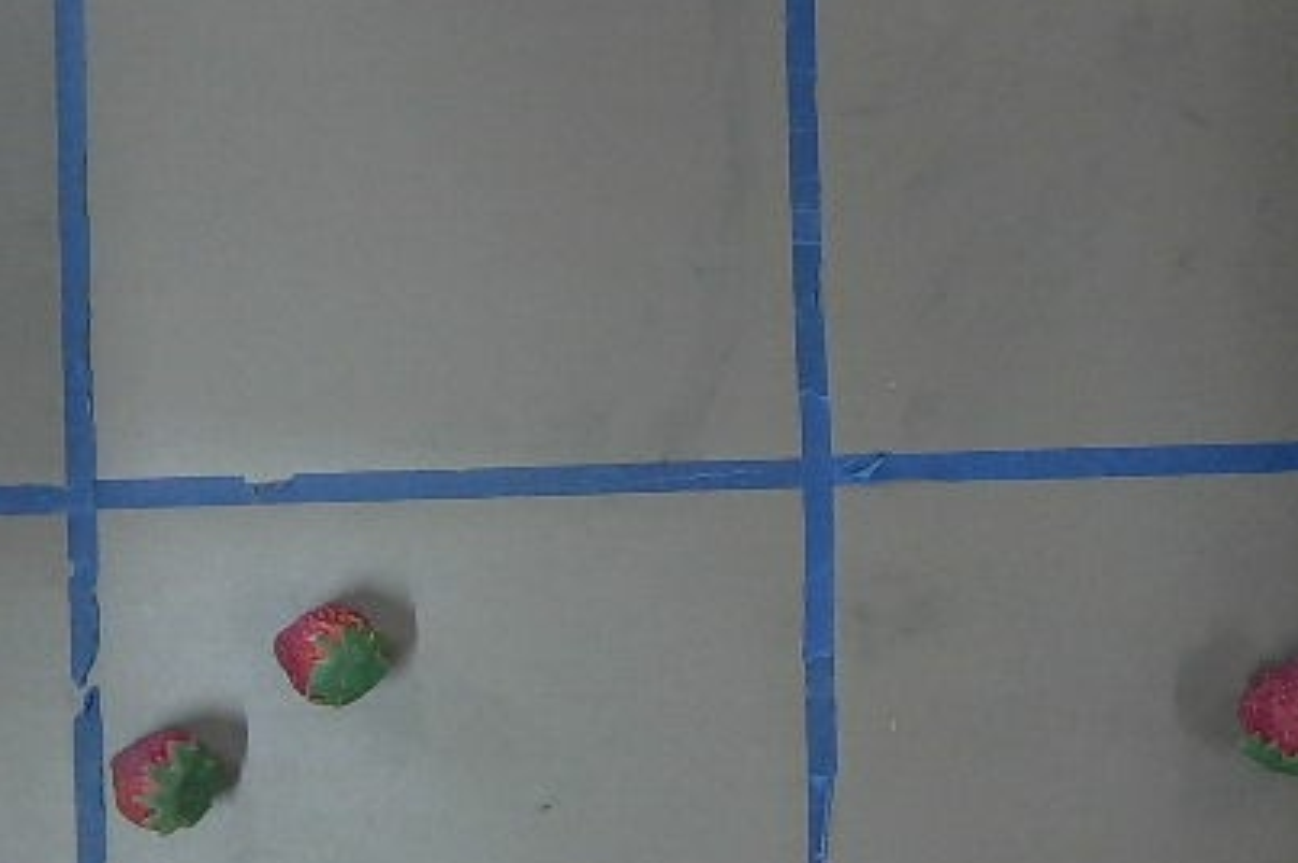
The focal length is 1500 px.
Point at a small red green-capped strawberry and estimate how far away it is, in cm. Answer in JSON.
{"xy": [333, 652], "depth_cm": 46.7}
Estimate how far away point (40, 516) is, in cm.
49.6
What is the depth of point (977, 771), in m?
0.500
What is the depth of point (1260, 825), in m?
0.501
